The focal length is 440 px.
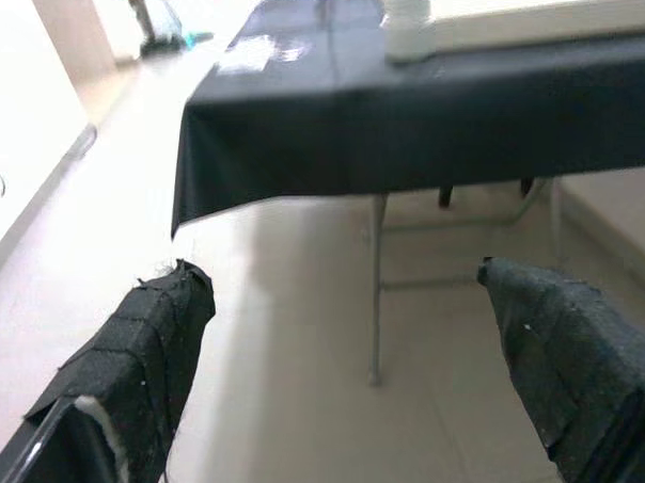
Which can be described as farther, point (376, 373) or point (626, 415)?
point (376, 373)

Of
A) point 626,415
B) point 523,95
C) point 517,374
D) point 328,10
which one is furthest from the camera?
point 328,10

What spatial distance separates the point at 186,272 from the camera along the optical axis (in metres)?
0.095

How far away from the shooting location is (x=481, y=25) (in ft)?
1.567

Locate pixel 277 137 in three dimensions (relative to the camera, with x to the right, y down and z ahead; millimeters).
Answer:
(-50, -113, 466)

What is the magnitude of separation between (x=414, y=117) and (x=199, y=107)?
0.751 feet

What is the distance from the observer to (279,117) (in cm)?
45.8

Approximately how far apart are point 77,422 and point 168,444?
0.082 feet

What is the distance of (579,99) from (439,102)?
0.138m

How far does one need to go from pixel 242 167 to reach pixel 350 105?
0.451ft

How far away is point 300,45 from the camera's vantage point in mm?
607

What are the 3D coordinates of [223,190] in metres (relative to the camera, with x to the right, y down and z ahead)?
(-0.113, -0.058, 0.490)

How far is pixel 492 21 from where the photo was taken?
47.5 centimetres

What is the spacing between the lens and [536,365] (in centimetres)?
8.2

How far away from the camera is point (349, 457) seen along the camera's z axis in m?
0.844

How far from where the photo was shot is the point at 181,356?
8.3 cm

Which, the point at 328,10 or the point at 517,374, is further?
the point at 328,10

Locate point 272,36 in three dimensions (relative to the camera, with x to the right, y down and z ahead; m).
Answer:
(-0.078, -0.320, 0.671)

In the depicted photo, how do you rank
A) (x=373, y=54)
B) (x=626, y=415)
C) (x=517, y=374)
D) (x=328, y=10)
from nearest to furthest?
1. (x=626, y=415)
2. (x=517, y=374)
3. (x=373, y=54)
4. (x=328, y=10)

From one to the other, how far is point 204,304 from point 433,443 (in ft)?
2.878

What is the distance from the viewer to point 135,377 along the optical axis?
2.58 inches

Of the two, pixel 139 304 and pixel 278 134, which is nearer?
pixel 139 304

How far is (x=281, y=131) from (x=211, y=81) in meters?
0.131
